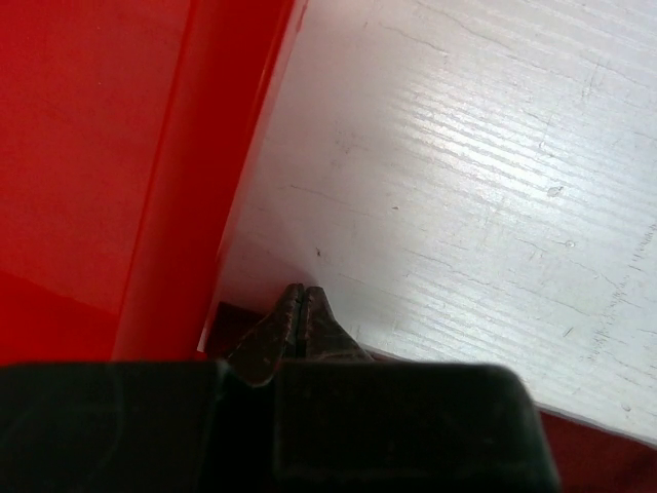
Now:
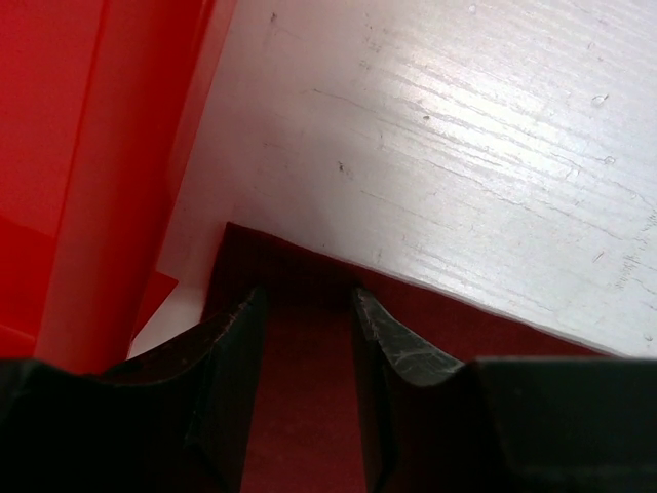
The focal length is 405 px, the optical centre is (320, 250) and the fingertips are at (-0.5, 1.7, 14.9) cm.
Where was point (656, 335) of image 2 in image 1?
[633, 405]
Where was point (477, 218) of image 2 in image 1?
[449, 296]
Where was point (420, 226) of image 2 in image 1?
[395, 305]
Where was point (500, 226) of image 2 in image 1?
[471, 304]
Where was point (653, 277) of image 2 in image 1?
[624, 350]
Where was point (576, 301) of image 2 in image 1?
[551, 373]
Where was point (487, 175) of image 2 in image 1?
[455, 258]
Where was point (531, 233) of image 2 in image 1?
[501, 310]
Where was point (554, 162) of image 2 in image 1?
[518, 246]
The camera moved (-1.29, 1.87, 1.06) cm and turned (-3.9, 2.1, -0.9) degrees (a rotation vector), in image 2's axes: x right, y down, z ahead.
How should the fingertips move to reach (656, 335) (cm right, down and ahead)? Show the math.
In image 1: (633, 405)
Lens distortion: small
With the camera's turn undone = (633, 405) rotated by (3.9, -2.1, 0.9) degrees = (601, 375)
Shift in x = 601 - 656 = -55 px
Pixels from centre = 601 - 320 = 281 px
Depth = (focal length * move right - pixels from centre * move ahead) / shift = (405 * (-1.29) - 281 * 1.06) / (-55) = (-522.45 - 297.86) / (-55) = -820.31 / (-55) = 14.9 cm
Right of the camera ~ 12.6 cm
Down from the camera ~ 3.2 cm
From the fingertips = (right, down, depth) - fingertips = (12.6, 3.2, 14.9) - (-0.5, 1.7, 14.9) = (13.1, 1.5, 0.0) cm
If I closed now, would that point be between the fingertips? no
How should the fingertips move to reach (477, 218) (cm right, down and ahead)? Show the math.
In image 1: (449, 296)
Lens distortion: small
With the camera's turn undone = (449, 296) rotated by (3.9, -2.1, 0.9) degrees = (432, 270)
Shift in y = 270 - 218 = 52 px
Pixels from centre = 270 - 250 = 20 px
Depth = (focal length * move down - pixels from centre * move ahead) / shift = (405 * 1.87 - 20 * 1.06) / 52 = (757.35 - 21.2) / 52 = 736.15 / 52 = 14.2 cm
Right of the camera = (x - centre x) * depth / focal length = (477 - 320) * 14.2 / 405 = 5.5 cm
Down from the camera = (y - centre y) * depth / focal length = (218 - 250) * 14.2 / 405 = -1.1 cm
From the fingertips = (right, down, depth) - fingertips = (5.5, -1.1, 14.2) - (-0.5, 1.7, 14.9) = (6.0, -2.8, -0.7) cm
If I closed now, would that point be between the fingertips? no
